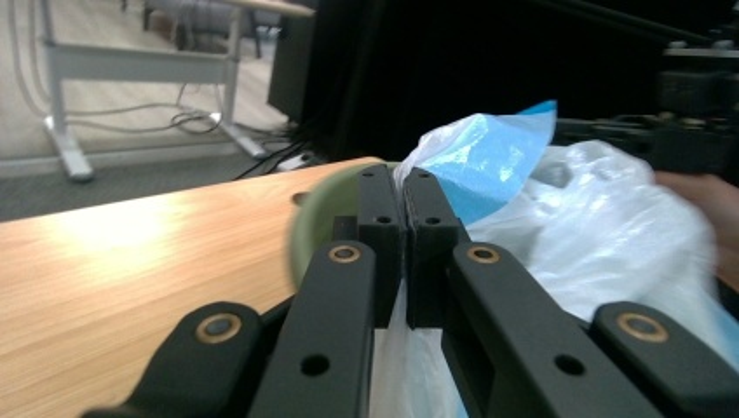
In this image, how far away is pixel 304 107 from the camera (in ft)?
6.221

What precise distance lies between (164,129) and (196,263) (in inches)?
69.88

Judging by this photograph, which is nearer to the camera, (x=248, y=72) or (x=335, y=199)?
(x=335, y=199)

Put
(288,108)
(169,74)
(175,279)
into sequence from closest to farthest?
(175,279)
(169,74)
(288,108)

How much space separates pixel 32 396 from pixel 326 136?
1765 mm

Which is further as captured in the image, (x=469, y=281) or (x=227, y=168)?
(x=227, y=168)

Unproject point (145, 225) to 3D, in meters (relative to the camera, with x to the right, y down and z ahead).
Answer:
(-0.254, 0.019, 0.427)

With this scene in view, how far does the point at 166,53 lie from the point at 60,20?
184.5 centimetres

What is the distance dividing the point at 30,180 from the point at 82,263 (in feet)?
4.381

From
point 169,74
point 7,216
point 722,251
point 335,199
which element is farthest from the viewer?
point 169,74

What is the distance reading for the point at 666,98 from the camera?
0.966 feet

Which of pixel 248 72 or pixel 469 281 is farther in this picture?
pixel 248 72

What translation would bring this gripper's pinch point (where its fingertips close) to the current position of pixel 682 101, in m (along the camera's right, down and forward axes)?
(0.230, -0.076, 0.174)

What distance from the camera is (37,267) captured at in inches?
13.48

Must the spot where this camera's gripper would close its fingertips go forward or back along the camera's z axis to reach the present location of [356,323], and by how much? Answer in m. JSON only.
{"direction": "back", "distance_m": 0.049}

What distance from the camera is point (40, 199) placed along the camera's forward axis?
126.2 centimetres

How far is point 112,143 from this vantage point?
165.4cm

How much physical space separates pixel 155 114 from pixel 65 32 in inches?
51.00

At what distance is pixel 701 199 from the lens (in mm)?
281

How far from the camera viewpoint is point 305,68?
182.4cm

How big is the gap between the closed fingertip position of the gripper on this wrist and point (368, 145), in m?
1.742

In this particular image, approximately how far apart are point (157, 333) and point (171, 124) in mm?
1924

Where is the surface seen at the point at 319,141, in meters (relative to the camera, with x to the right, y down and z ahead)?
(-0.261, -0.354, 1.996)

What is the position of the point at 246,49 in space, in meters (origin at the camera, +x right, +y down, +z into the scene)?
(-1.164, -1.513, 3.570)

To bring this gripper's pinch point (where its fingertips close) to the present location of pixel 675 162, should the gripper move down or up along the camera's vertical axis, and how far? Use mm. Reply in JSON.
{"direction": "up", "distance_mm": 29}

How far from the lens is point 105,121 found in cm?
180.0

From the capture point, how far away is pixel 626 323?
0.193 feet
